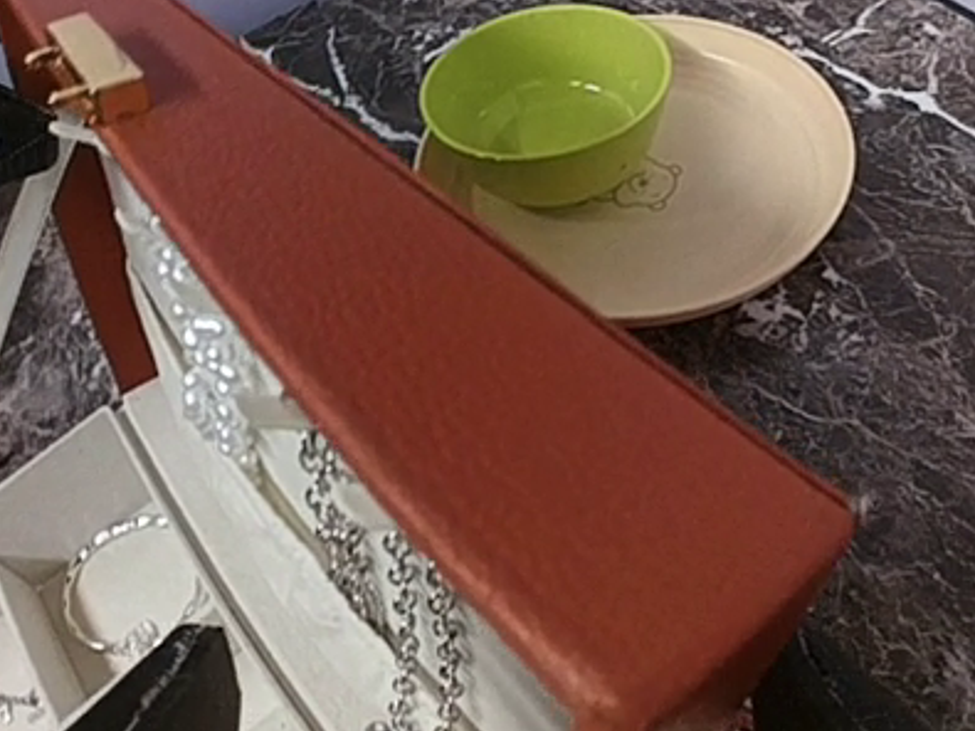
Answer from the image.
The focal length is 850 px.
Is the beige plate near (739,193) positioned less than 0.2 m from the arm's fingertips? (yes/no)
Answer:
no
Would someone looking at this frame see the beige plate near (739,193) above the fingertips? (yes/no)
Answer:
Yes.
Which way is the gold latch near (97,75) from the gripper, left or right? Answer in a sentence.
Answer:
The side of the gripper that the gold latch near (97,75) is on is the left.
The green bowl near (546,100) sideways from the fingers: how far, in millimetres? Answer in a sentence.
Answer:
Relative to the jaws, the side-to-side position of the green bowl near (546,100) is 25 mm to the right.
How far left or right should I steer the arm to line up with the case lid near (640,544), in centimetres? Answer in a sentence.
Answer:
For the fingers to line up with the case lid near (640,544), the hand should shift 1.1 cm to the right.
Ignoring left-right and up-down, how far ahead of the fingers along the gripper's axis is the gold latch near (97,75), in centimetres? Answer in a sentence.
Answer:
In the gripper's forward direction, the gap from the tips to the gold latch near (97,75) measures 4.9 cm.
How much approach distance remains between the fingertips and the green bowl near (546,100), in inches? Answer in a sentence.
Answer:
Along the gripper's pointing direction, the green bowl near (546,100) lies ahead of the fingertips by 13.6 in.
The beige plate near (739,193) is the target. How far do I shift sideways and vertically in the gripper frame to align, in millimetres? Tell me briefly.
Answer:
You'd move 108 mm to the right and 51 mm down.
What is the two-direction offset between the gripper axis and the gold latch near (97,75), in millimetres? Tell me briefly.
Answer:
Move 58 mm to the left and 61 mm up.
